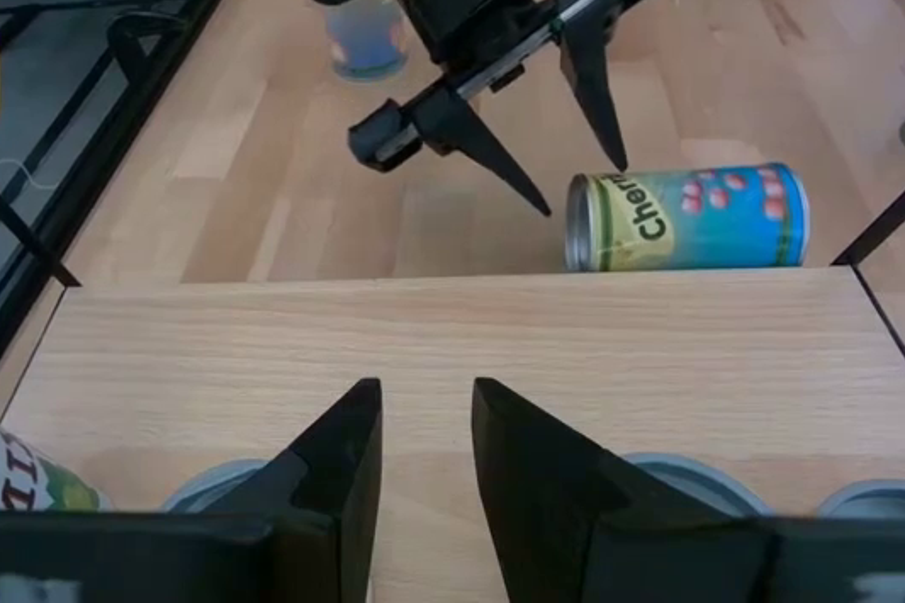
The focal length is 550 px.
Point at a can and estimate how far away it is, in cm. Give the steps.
Pixel: (705, 219)
Edge pixels: (686, 172), (688, 267)
Span in pixels = sqrt((688 - 686)^2 + (267 - 172)^2) = 95 px
Physical span: about 4.8 cm
Distance = focal length * physical span / span in pixels = 550 * 4.8 / 95 = 27.8 cm
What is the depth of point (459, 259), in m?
0.344
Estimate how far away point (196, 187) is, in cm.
41.8
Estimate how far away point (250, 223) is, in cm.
38.8
